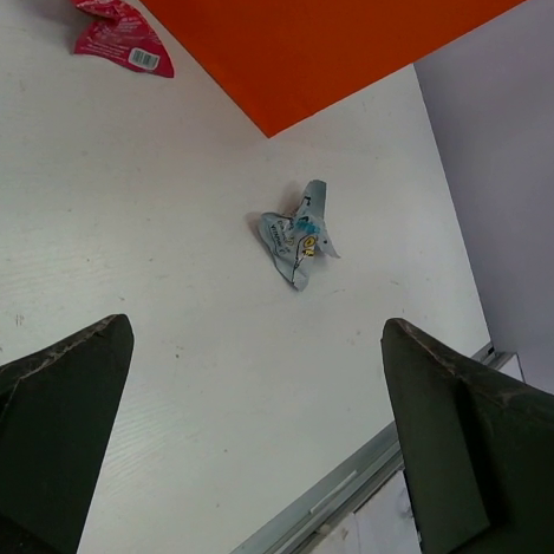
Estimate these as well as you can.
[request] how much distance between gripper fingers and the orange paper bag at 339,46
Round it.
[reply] 28 cm
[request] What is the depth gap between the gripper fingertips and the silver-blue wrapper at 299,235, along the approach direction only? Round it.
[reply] 22 cm
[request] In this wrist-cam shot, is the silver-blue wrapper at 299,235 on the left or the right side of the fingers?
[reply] right
